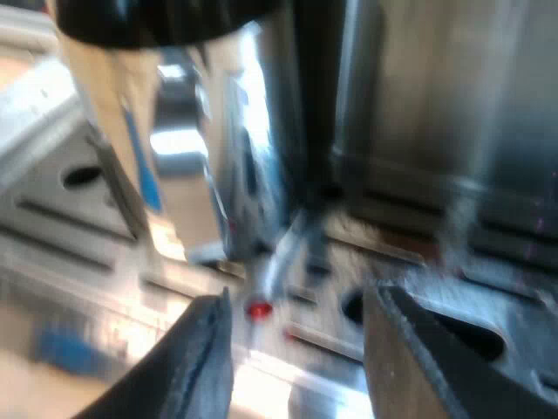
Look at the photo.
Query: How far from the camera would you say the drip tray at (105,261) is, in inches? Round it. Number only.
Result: 8
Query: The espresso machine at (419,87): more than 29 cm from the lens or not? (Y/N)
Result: N.
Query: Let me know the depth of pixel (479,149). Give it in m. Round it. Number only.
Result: 0.22
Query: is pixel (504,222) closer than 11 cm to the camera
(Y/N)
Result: N.
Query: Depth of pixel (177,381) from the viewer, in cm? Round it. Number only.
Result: 8
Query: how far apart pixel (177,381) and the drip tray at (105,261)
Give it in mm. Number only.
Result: 142
